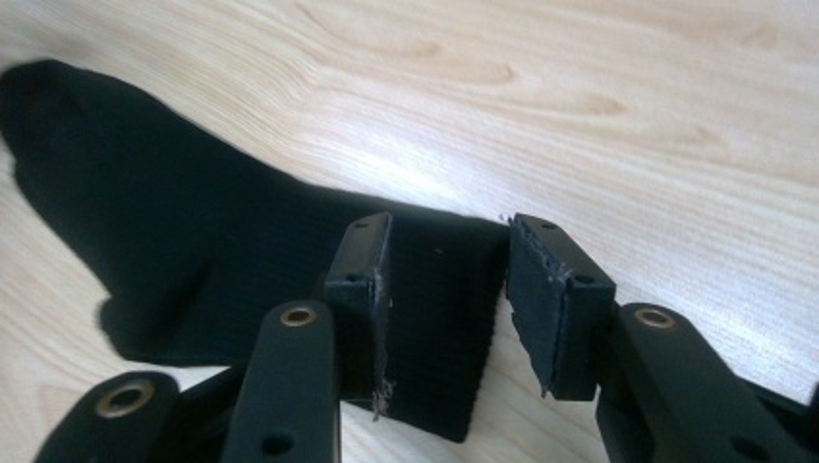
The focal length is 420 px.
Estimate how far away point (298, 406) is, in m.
0.05
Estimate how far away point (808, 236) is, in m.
0.15
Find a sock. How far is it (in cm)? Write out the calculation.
Position in the image: (203, 236)
Edges: (192, 366), (267, 167)
Size in pixels = √((267 - 192)² + (366 - 167)²) = 213 px
True size ≈ 9.0 cm
Distance from the camera = focal length × true size / size in pixels = 420 × 9.0 / 213 = 17.7 cm
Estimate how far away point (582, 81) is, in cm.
18.9
